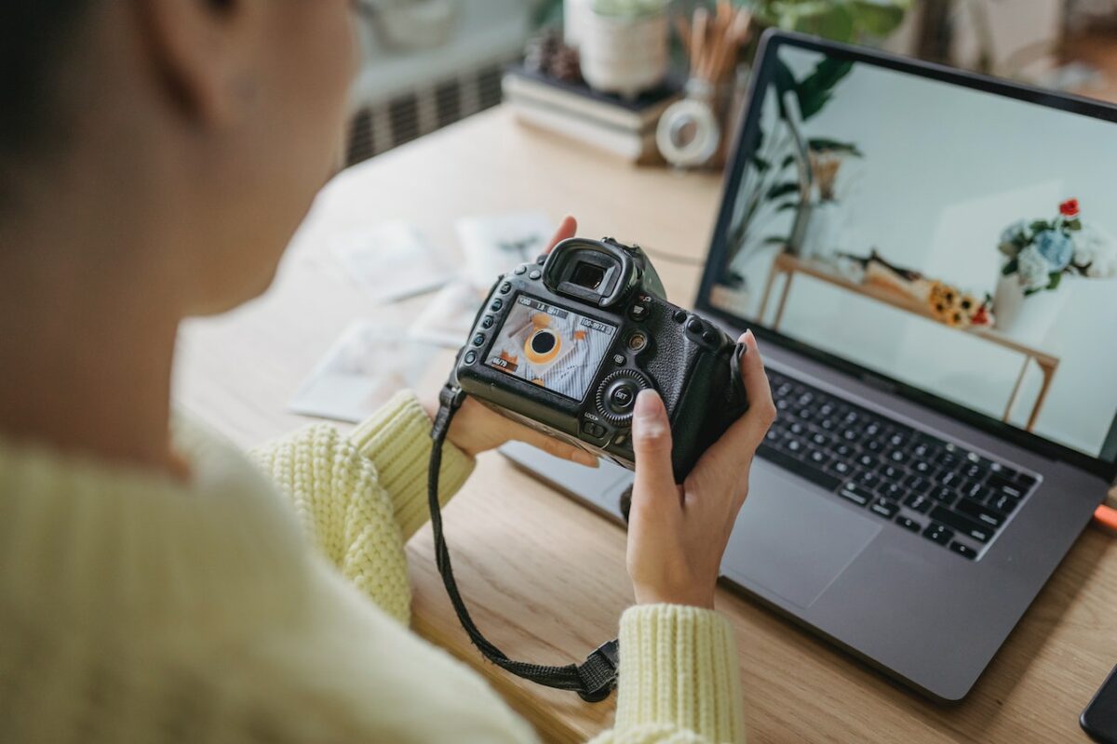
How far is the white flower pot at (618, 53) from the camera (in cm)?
122.5
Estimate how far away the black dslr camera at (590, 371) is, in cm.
62.2
